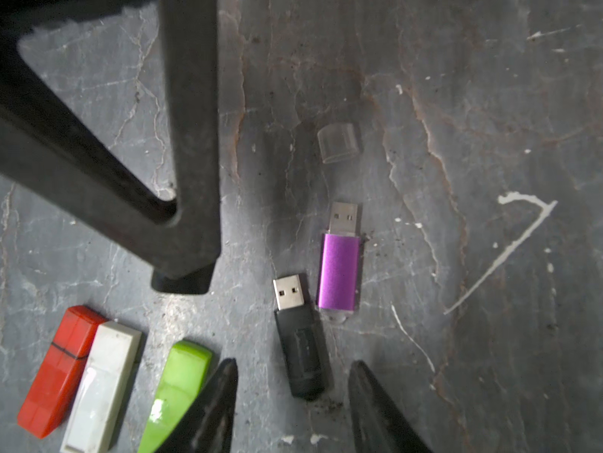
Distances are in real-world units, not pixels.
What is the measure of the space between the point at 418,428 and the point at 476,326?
0.050 m

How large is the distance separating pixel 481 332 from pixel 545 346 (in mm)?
28

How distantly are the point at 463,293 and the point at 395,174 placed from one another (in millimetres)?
60

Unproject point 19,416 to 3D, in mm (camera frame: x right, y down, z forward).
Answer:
(-131, 82, 114)

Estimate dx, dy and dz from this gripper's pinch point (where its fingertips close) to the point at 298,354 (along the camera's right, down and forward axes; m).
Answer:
(0.000, 0.003, 0.020)

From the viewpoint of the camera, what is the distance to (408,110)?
0.410ft

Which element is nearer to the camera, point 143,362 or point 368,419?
point 368,419

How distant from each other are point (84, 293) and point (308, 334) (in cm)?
11.4

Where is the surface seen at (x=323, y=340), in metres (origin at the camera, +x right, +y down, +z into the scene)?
(0.010, 0.050, 0.120)

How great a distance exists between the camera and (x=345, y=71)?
0.127 meters

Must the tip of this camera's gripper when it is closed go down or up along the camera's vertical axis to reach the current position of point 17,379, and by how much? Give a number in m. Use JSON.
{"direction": "down", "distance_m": 0.021}

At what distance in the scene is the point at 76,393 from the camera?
4.73 inches

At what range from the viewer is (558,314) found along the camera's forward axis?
4.60 inches

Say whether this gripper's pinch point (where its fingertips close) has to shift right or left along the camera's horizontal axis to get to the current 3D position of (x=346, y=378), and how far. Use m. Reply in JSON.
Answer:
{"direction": "right", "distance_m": 0.022}

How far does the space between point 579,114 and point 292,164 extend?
13.7cm

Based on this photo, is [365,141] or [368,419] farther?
[365,141]

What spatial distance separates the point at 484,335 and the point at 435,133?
90 millimetres

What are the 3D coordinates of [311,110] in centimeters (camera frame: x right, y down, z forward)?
(0.5, -5.4, 12.7)

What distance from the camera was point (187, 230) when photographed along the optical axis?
6.4 centimetres

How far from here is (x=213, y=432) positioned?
67 millimetres

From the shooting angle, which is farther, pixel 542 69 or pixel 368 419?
pixel 542 69

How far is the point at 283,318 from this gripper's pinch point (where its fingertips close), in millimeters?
23

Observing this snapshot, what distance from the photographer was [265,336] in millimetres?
121

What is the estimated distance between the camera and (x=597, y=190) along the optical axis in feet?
0.392

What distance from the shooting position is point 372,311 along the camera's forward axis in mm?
120
